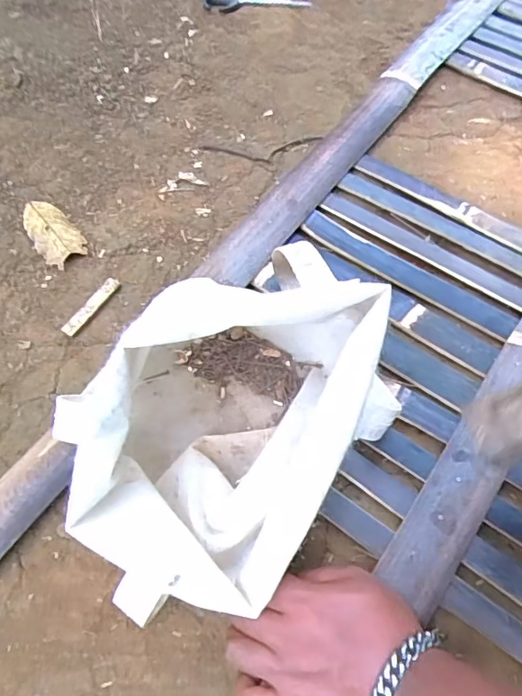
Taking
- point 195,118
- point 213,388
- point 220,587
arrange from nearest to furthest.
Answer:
1. point 220,587
2. point 213,388
3. point 195,118

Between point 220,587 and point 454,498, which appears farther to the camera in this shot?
point 454,498

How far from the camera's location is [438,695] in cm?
28.6

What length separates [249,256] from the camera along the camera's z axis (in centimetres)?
53.0

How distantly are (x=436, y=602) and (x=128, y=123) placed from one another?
612mm

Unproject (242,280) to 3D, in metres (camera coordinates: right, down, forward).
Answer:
(-0.018, -0.067, 0.523)

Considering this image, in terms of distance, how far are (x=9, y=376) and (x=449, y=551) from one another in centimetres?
40.8

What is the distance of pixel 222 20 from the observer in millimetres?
747

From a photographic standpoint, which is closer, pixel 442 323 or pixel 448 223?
pixel 442 323

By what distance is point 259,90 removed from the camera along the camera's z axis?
677 millimetres

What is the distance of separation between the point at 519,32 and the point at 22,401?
799mm

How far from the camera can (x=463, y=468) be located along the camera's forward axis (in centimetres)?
43.1

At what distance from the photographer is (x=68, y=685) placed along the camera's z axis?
38.1cm

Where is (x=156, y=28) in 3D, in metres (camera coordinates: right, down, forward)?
(-0.147, -0.447, 0.739)

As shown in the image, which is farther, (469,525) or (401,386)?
(401,386)

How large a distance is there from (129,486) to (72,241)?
29.6 cm

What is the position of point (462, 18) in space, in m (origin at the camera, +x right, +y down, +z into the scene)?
(0.274, -0.450, 0.720)

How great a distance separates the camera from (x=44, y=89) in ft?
2.20

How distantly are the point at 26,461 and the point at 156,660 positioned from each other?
0.18 metres

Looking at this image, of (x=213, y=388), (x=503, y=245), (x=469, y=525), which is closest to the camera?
(x=469, y=525)

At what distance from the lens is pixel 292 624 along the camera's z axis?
0.34 metres

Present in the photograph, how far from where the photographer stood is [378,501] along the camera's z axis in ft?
1.43

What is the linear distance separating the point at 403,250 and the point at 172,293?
0.26 m
